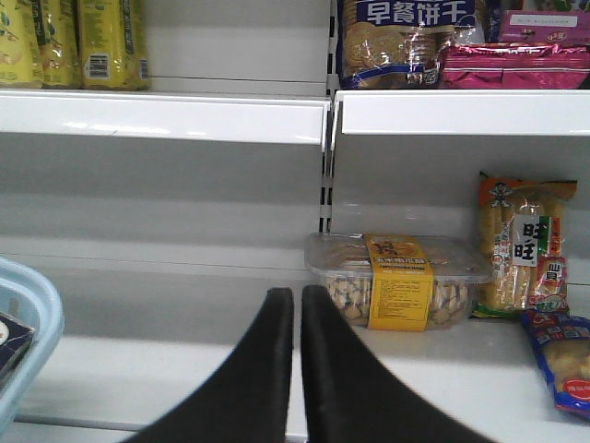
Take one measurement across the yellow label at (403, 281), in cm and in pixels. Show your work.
Actual span ~ 7.2 cm
Opposite edges: (372, 283), (432, 280)
Span in the image = sqrt((432 - 372)**2 + (283 - 280)**2) = 60 px
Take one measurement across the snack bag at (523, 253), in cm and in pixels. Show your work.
Actual span ~ 18.3 cm
Opposite edges: (519, 313), (528, 181)
Span in the image = sqrt((528 - 519)**2 + (313 - 181)**2) = 132 px
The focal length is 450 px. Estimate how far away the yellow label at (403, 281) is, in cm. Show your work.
Depth = focal length * actual span / span in the image = 450 * 7.2 / 60 = 54.0 cm
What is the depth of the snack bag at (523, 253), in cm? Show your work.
Depth = focal length * actual span / span in the image = 450 * 18.3 / 132 = 62.4 cm
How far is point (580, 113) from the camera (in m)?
0.31
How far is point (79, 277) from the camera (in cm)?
75.1
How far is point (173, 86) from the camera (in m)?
0.68
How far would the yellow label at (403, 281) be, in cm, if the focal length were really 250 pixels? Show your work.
Depth = focal length * actual span / span in the image = 250 * 7.2 / 60 = 30.0 cm
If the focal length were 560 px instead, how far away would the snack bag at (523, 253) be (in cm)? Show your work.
Depth = focal length * actual span / span in the image = 560 * 18.3 / 132 = 77.6 cm
